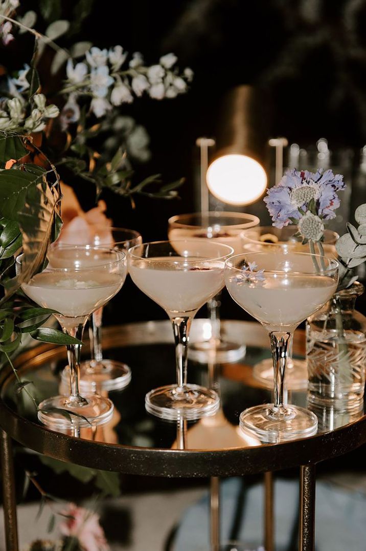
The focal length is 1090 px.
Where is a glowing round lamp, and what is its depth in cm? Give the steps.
Location: (236, 179)
Edge pixels: (207, 174), (266, 184)
Apparent size = √((266 - 207)² + (184 - 174)²) = 60 px
Real size ≈ 6.6 cm
Distance from the camera = focal length · real size / apparent size = 1090 · 6.6 / 60 = 119.9 cm
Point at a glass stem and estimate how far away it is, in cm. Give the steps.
Location: (279, 366)
Edge pixels: (279, 412), (280, 331)
Apparent size = √((280 - 279)² + (412 - 331)²) = 81 px
Real size ≈ 6.7 cm
Distance from the camera = focal length · real size / apparent size = 1090 · 6.7 / 81 = 90.2 cm
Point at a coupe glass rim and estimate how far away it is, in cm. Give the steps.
Location: (286, 254)
Edge pixels: (225, 260), (338, 266)
Apparent size = √((338 - 225)² + (266 - 260)²) = 113 px
Real size ≈ 9.1 cm
Distance from the camera = focal length · real size / apparent size = 1090 · 9.1 / 113 = 87.8 cm
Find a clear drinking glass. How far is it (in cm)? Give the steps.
Location: (279, 315)
Edge pixels: (278, 441), (281, 249)
Apparent size = √((281 - 278)² + (441 - 249)²) = 192 px
Real size ≈ 15.4 cm
Distance from the camera = focal length · real size / apparent size = 1090 · 15.4 / 192 = 87.4 cm
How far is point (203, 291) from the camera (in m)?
0.912
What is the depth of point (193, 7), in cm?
162.5
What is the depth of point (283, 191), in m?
0.850
